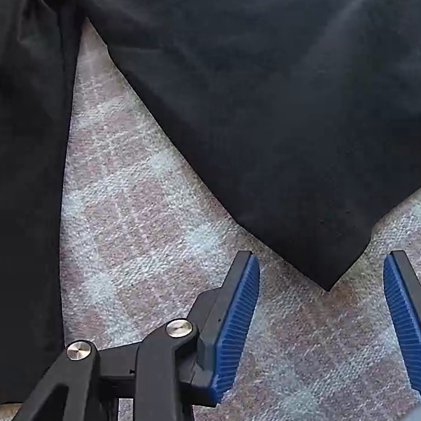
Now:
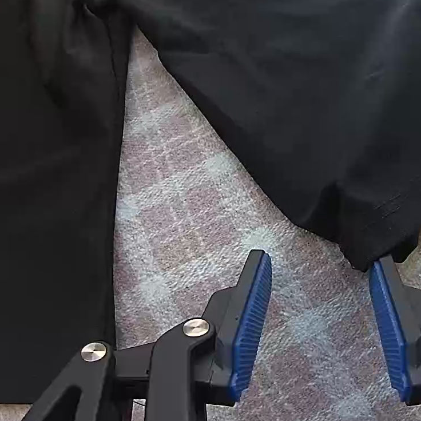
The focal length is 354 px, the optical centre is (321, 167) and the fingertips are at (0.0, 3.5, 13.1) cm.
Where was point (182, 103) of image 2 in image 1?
[128, 99]
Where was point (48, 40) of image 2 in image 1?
[0, 29]
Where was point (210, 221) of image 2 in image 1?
[154, 218]
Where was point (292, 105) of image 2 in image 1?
[235, 103]
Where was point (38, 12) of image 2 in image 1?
out of view
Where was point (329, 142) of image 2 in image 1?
[271, 141]
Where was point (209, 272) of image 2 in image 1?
[153, 270]
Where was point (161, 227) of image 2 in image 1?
[105, 224]
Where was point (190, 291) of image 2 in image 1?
[135, 289]
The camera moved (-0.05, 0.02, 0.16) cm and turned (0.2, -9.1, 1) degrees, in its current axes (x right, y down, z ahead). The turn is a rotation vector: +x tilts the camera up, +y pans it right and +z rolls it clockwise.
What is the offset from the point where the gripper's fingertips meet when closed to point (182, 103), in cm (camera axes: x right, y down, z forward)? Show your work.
Same point in image 1: (128, 99)
Lens distortion: too large to triangulate
Depth by eye ≈ 15.5 cm
Right of the camera ≈ -6.5 cm
Down from the camera ≈ -3.0 cm
From the fingertips = (right, down, depth) - fingertips = (-6.5, -3.0, 15.5) - (0.0, 3.5, 13.1) = (-6.5, -6.5, 2.4) cm
Would the fingertips close on that exact spot? no
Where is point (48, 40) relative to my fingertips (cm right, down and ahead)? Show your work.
Same point in image 1: (0, 29)
Lens distortion: too large to triangulate
Depth by eye ≈ 14.5 cm
Right of the camera ≈ -15.3 cm
Down from the camera ≈ -7.1 cm
From the fingertips = (right, down, depth) - fingertips = (-15.3, -7.1, 14.5) - (0.0, 3.5, 13.1) = (-15.3, -10.6, 1.4) cm
Would the fingertips close on that exact spot? no
